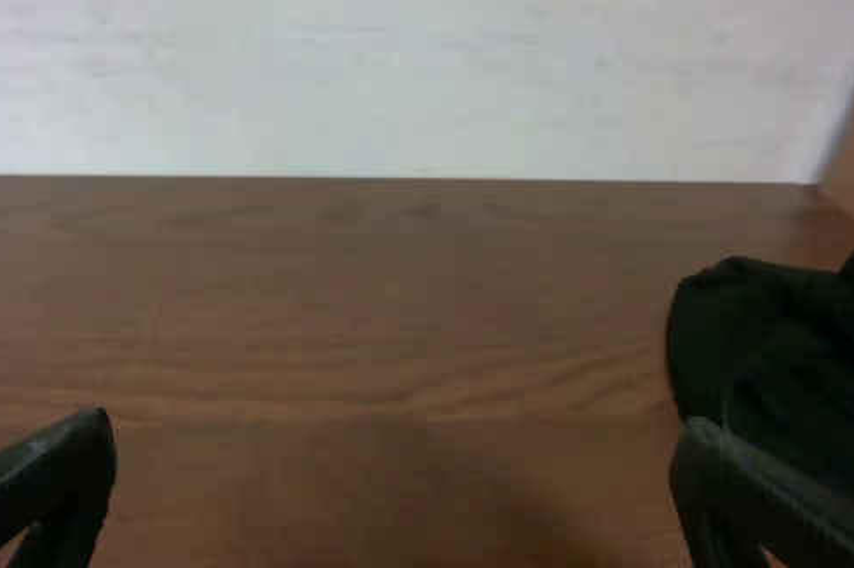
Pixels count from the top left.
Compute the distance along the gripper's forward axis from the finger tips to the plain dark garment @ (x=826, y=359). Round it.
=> 20 centimeters
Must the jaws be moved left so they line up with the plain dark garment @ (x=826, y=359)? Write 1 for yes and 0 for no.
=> 0
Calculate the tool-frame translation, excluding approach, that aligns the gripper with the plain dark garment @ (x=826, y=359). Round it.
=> right: 25 centimeters, down: 12 centimeters
